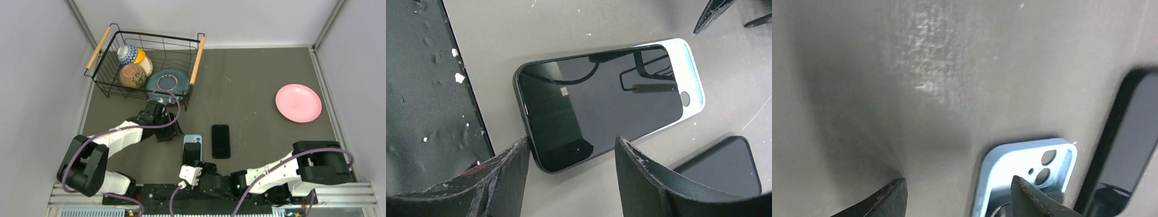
If the end effector travels 0.07 m straight along where it's pointed, does it stop short of the case @ (1026, 166)? (Y/N)
N
what's the side-to-side gap from the fingers to the case @ (1026, 166)
0.047 m right
